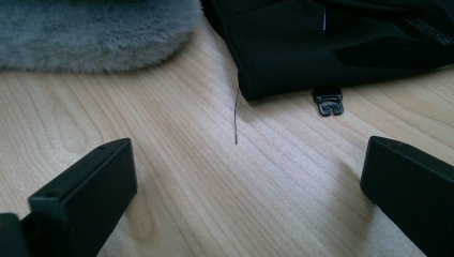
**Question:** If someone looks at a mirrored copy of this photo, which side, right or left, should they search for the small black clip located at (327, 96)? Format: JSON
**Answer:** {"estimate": "left"}

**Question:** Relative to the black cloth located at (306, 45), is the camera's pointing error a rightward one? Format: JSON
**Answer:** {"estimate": "no"}

